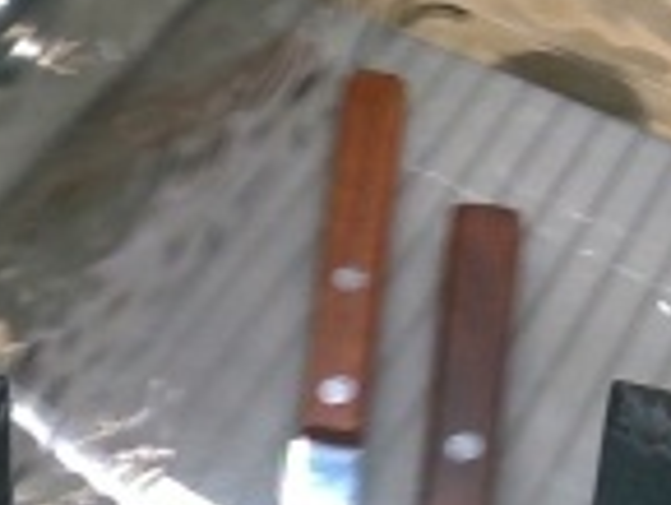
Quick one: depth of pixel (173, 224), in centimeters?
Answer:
23.6 cm
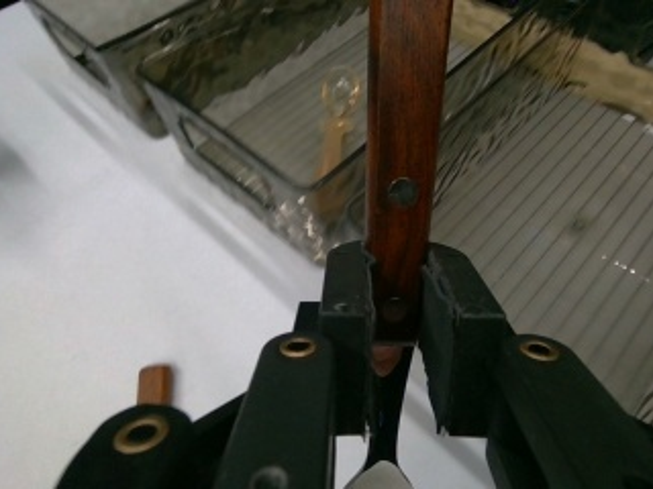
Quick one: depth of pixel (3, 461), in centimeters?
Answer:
23.2 cm
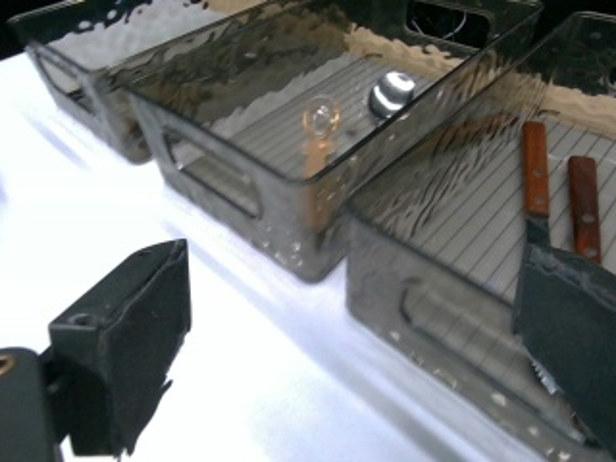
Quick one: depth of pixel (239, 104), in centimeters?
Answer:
33.9 cm
